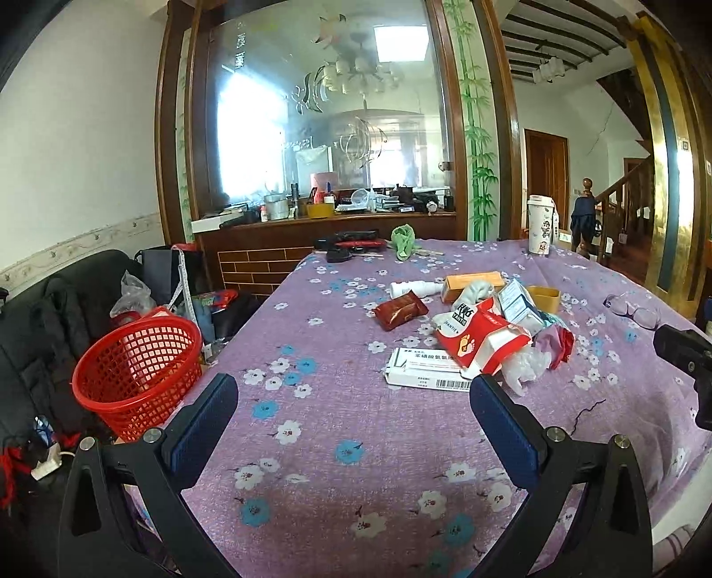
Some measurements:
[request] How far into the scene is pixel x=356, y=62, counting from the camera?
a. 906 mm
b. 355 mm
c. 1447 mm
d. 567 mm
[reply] a
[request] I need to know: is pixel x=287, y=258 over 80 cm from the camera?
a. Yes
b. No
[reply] a
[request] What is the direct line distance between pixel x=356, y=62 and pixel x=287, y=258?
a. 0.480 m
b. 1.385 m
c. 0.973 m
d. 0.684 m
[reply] c
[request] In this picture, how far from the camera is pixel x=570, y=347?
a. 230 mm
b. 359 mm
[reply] a
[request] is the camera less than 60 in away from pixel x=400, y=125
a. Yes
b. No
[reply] a
